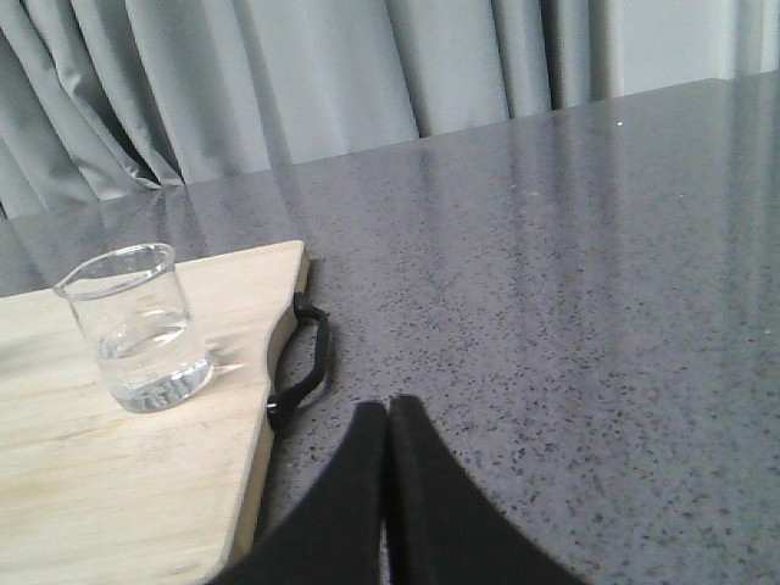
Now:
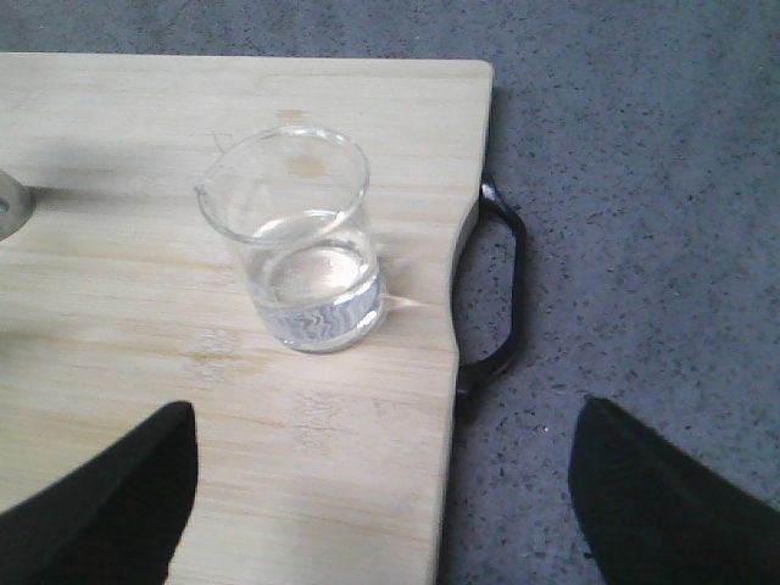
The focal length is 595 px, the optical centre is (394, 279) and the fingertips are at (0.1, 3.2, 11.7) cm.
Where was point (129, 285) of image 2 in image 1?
[11, 413]
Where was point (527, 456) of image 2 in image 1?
[332, 442]
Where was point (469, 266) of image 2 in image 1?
[292, 353]
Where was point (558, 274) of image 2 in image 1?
[357, 341]
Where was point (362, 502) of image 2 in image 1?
[189, 477]
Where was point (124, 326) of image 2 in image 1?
[4, 436]
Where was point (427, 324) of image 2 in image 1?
[246, 374]
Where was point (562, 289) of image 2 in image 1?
[359, 348]
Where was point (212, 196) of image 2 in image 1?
[69, 295]
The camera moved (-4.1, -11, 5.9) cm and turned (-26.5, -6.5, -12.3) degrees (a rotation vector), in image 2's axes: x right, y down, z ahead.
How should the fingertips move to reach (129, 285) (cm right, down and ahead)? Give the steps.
Match in image 1: (11, 413)
Lens distortion: small
Without the rotation = (11, 413) rotated by (26.5, 6.5, 12.3) degrees = (100, 58)
Parallax in y = 58 - 285 = -227 px
Pixels from centre = 58 - 279 = -221 px
Depth = (focal length * move down - pixels from centre * move ahead) / parallax = (595 * (-11) - (-221) * 5.9) / (-227) = (-6545 - (-1303.9)) / (-227) = -5241.1 / (-227) = 23.1 cm
Right of the camera = (x - centre x) * depth / focal length = (129 - 394) * 23.1 / 595 = -10.3 cm
Down from the camera = (y - centre y) * depth / focal length = (285 - 279) * 23.1 / 595 = 0.2 cm
Offset = (right, down, depth) - fingertips = (-10.3, 0.2, 23.1) - (0.1, 3.2, 11.7) = (-10.4, -3.0, 11.4) cm
Would closing now pinch that exact spot? no
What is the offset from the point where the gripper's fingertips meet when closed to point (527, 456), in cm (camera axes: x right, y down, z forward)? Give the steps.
Match in image 1: (332, 442)
Lens distortion: small
Without the rotation = (332, 442) rotated by (26.5, 6.5, 12.3) degrees = (398, 154)
Parallax in y = 154 - 456 = -302 px
Pixels from centre = 154 - 279 = -125 px
Depth = (focal length * move down - pixels from centre * move ahead) / parallax = (595 * (-11) - (-125) * 5.9) / (-302) = (-6545 - (-737.5)) / (-302) = -5807.5 / (-302) = 19.2 cm
Right of the camera = (x - centre x) * depth / focal length = (527 - 394) * 19.2 / 595 = 4.3 cm
Down from the camera = (y - centre y) * depth / focal length = (456 - 279) * 19.2 / 595 = 5.7 cm
Offset = (right, down, depth) - fingertips = (4.3, 5.7, 19.2) - (0.1, 3.2, 11.7) = (4.2, 2.5, 7.5) cm
Would closing now pinch that exact spot? no
